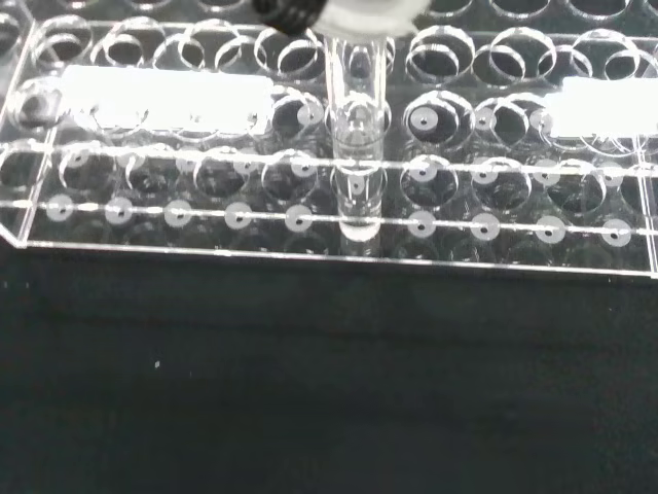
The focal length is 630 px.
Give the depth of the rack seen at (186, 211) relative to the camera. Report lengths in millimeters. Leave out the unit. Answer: 251
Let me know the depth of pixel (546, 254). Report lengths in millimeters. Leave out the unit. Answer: 238
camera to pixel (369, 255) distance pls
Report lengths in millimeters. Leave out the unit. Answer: 242
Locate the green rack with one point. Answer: not in view
